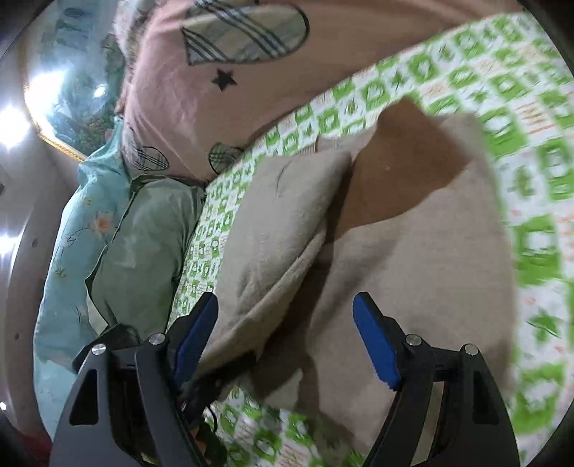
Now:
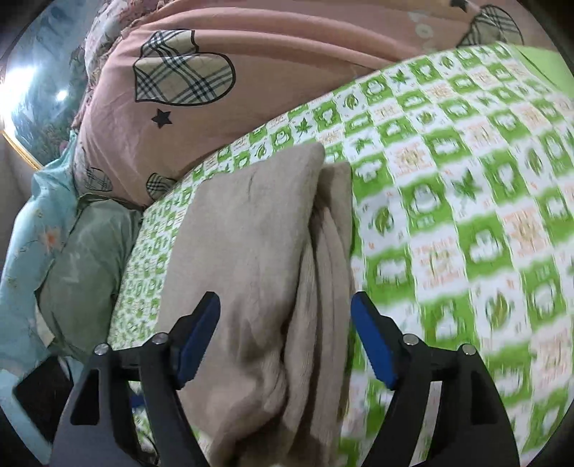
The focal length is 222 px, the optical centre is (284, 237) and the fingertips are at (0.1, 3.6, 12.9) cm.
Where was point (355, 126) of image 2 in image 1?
[459, 79]
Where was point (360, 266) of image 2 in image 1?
[506, 237]
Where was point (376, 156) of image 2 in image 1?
[500, 110]
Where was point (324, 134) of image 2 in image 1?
[425, 87]
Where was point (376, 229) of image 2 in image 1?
[516, 193]
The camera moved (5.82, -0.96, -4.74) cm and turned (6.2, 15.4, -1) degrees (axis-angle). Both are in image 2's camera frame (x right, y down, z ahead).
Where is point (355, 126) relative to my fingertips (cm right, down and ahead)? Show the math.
Same point in image 1: (459, 79)
Lens distortion: too large to triangulate
Depth: about 23.9 cm
Right of the camera: about 8.8 cm
Down from the camera: about -13.7 cm
Offset = (right, down, depth) - fingertips = (8.8, -13.7, 23.9) - (0.1, 3.6, 12.9) = (8.7, -17.3, 11.0) cm
Between the fingers? no
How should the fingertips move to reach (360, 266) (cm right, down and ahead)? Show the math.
Same point in image 1: (506, 237)
Lens distortion: too large to triangulate
Depth: about 17.3 cm
Right of the camera: about 6.2 cm
Down from the camera: about 2.4 cm
Offset = (right, down, depth) - fingertips = (6.2, 2.4, 17.3) - (0.1, 3.6, 12.9) = (6.1, -1.2, 4.4) cm
Between the fingers? no
